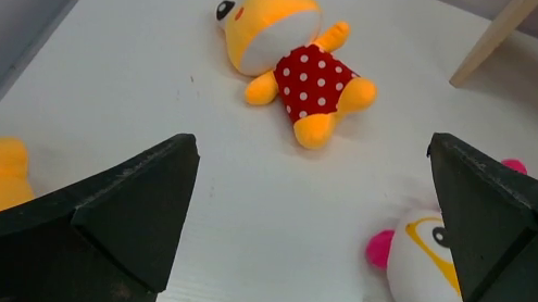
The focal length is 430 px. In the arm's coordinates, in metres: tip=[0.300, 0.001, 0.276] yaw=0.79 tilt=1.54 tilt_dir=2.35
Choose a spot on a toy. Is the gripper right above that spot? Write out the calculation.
Toy: at (275, 45)
Spot straight below the gripper: (225, 297)
Gap right in the image ≈ 0.010 m
Gap up in the image ≈ 0.233 m
Image right, in the arm's axes = (cos(yaw), sin(yaw)) = (cos(0.79), sin(0.79)) = (0.704, 0.710)
Image up, in the arm's axes = (-sin(yaw), cos(yaw)) = (-0.710, 0.704)
Move = gap right × image right + gap up × image up = 0.010 × (0.704, 0.710) + 0.233 × (-0.710, 0.704) = (-0.158, 0.171) m
New position = tip + move = (0.300, 0.001) + (-0.158, 0.171) = (0.142, 0.172) m
Length of the move = √((-0.158)² + 0.171²) = 0.233 m
Lined up (within 0.02 m)? 0.233 ≥ 0.02, so no
